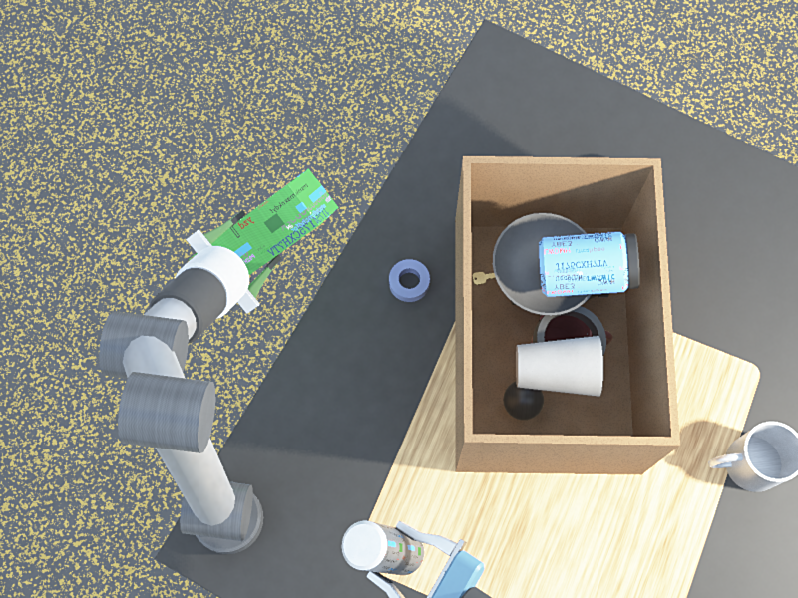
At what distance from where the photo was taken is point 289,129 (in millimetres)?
2621

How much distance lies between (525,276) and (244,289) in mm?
381

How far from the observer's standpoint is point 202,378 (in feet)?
7.952

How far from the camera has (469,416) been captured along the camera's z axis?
1.315 meters

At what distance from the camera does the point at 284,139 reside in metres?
2.613

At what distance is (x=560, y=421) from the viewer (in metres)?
1.533

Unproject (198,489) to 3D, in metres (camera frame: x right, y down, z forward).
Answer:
(-0.226, 0.215, 1.219)

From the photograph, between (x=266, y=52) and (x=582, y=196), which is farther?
(x=266, y=52)

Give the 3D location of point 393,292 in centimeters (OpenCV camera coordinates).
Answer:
(-0.8, -0.9, 158.8)

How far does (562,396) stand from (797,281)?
39.8cm

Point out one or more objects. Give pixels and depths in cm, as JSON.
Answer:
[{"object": "box", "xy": [278, 221], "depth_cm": 141.2}, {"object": "can", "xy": [381, 549], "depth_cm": 117.5}]

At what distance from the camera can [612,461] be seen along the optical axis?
1417mm

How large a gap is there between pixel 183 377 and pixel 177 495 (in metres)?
1.310

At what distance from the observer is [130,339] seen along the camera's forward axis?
3.786 feet

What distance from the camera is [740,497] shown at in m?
1.502

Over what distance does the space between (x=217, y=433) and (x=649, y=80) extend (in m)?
1.342

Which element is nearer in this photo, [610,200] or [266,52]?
[610,200]
